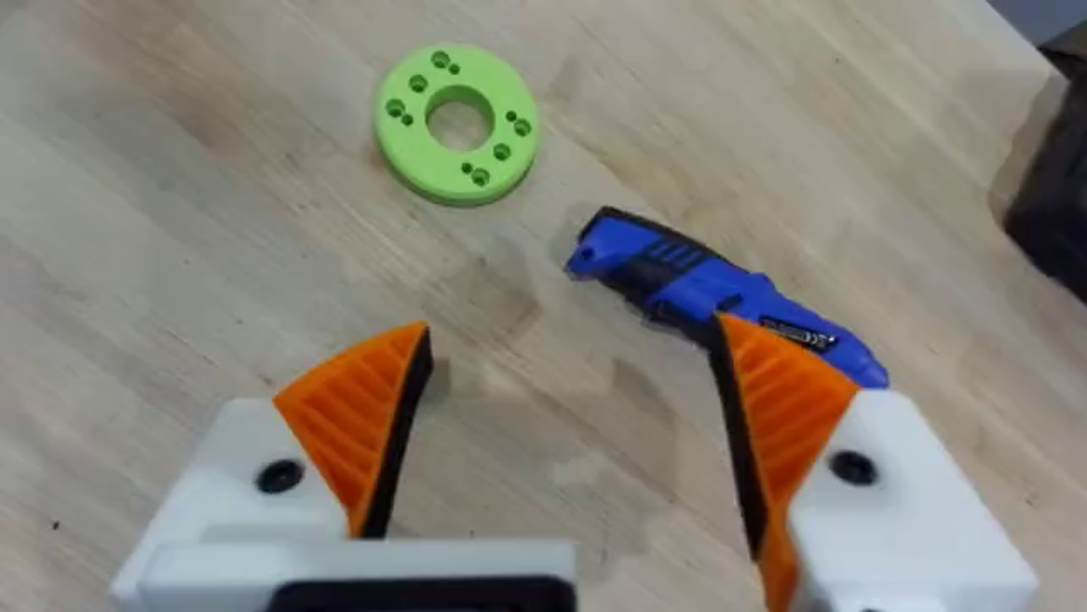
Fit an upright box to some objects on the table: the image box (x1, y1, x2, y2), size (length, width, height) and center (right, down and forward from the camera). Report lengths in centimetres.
- green plastic ring: [374, 44, 538, 207]; [8.8, 8.7, 2.1]; [-4.9, -9.9, 34.9] cm

